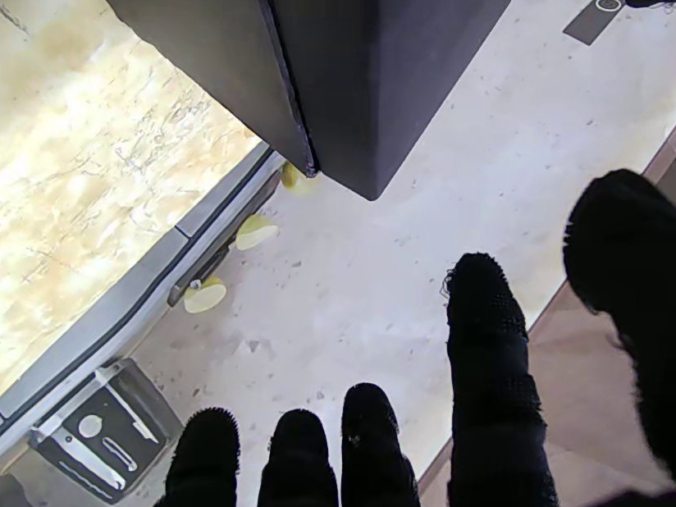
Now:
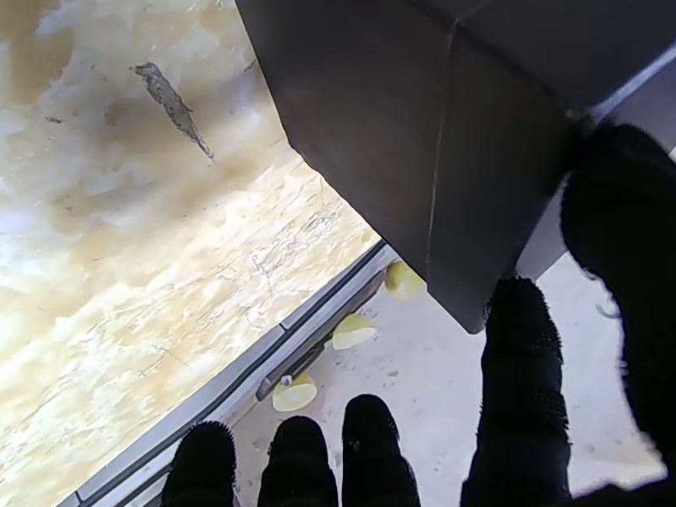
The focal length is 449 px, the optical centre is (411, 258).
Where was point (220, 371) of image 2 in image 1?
[119, 279]
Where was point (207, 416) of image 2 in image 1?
[123, 328]
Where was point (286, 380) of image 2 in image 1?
[195, 284]
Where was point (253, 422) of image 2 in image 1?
[168, 327]
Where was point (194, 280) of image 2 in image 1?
[53, 175]
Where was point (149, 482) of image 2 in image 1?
[72, 394]
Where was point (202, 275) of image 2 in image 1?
[60, 169]
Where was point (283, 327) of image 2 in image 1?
[184, 234]
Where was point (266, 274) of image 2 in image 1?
[139, 170]
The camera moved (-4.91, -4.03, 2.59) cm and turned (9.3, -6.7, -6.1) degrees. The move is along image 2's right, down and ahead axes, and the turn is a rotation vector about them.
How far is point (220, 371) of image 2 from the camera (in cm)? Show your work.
Same point in image 1: (119, 279)
Lens distortion: small
Corrected for the turn = (119, 279) rotated by (-9.3, 6.7, 6.1) degrees = (181, 322)
Shift in y = 322 - 371 = -49 px
Pixels from centre = 322 - 258 = 64 px
Depth = (focal length × move down - pixels from centre × move ahead) / shift = (449 × (-4.03) - 64 × 2.59) / (-49) = (-1809.47 - 165.76) / (-49) = -1975.23 / (-49) = 40.3 cm
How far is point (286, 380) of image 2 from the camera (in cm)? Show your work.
Same point in image 1: (195, 284)
Lens distortion: small
Corrected for the turn = (195, 284) rotated by (-9.3, 6.7, 6.1) degrees = (248, 335)
Shift in y = 335 - 380 = -45 px
Pixels from centre = 335 - 258 = 77 px
Depth = (focal length × move down - pixels from centre × move ahead) / shift = (449 × (-4.03) - 77 × 2.59) / (-45) = (-1809.47 - 199.43) / (-45) = -2008.9 / (-45) = 44.6 cm
